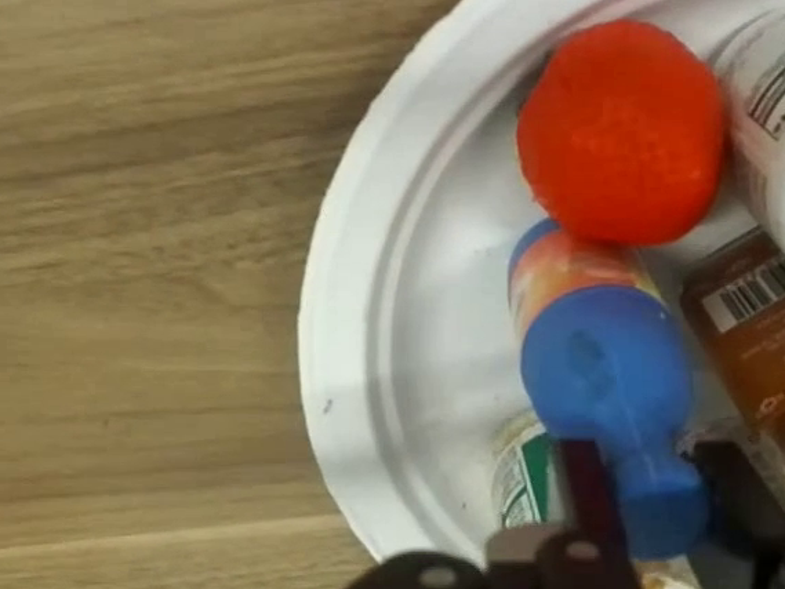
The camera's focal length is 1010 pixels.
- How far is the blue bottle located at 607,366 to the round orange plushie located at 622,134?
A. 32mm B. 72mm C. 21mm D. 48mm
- D. 48mm
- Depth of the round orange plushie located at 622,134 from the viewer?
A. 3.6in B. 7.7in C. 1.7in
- B. 7.7in
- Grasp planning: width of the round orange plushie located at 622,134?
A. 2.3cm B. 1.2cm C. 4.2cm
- C. 4.2cm
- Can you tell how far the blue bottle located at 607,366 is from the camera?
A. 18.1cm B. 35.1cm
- A. 18.1cm
